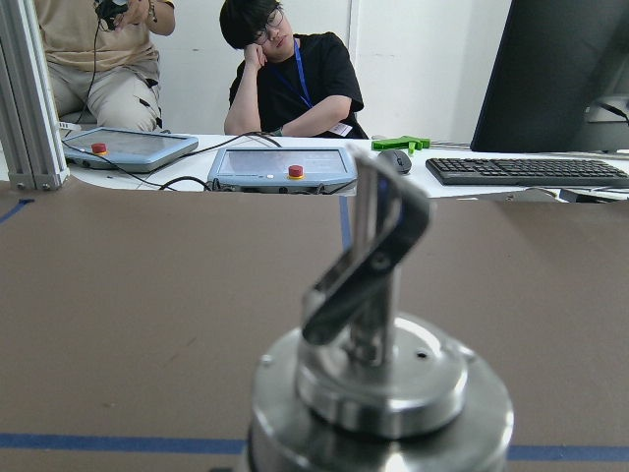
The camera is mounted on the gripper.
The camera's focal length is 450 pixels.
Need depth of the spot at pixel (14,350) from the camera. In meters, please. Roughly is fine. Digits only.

0.33

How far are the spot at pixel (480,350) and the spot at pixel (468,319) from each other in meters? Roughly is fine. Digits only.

0.04

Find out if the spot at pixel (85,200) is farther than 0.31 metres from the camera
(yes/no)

Yes

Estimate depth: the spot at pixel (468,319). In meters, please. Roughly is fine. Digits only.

0.39

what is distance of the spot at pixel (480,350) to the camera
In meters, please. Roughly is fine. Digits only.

0.35

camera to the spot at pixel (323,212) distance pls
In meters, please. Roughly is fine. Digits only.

0.57

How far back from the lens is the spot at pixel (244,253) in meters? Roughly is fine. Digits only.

0.48

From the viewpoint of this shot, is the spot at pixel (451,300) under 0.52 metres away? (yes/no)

Yes

